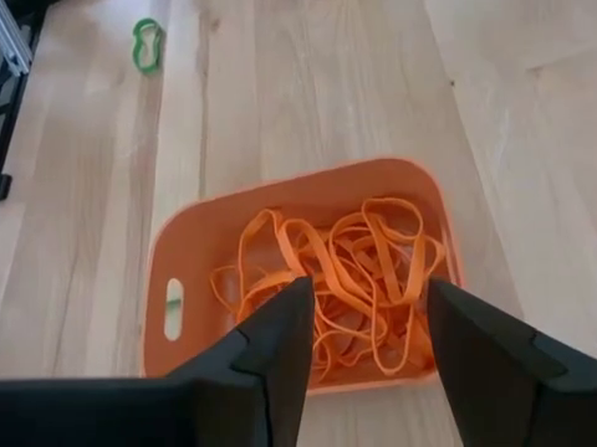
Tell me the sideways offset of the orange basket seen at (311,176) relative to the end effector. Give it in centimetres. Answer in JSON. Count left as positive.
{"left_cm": 2.3}
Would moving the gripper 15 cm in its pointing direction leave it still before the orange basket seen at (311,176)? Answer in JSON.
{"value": false}
